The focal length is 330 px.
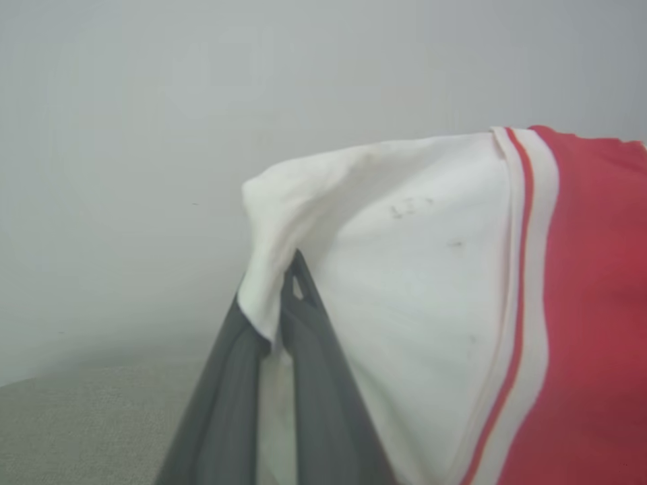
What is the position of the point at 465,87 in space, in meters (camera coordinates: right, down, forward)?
(0.191, -0.210, 0.452)

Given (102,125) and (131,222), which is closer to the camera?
(102,125)

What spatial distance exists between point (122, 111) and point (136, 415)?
0.374 metres

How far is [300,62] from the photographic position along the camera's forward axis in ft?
1.344

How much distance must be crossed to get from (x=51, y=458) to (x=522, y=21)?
0.733m

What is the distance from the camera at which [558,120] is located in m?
0.490

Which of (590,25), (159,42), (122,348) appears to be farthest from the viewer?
(122,348)

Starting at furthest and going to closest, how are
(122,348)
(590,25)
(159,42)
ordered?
(122,348) → (590,25) → (159,42)

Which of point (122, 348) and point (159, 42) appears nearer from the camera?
point (159, 42)

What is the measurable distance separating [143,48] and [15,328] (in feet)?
1.785

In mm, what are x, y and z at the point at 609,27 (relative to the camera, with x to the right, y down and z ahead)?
(383, -288, 440)

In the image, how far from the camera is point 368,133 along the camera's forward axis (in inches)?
18.15

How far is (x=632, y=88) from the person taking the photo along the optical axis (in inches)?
19.02

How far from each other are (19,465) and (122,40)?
47.9 centimetres

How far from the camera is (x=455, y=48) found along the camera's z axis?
1.407ft

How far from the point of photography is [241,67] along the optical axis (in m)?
0.402

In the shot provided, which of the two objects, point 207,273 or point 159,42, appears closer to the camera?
point 159,42

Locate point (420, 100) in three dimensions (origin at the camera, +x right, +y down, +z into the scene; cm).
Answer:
(13.1, -19.3, 45.2)

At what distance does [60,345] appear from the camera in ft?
1.845

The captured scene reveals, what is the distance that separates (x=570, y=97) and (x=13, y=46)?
0.744 meters

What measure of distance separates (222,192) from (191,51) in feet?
0.610

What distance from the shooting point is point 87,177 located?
43.4 centimetres

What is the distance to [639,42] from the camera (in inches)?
17.91
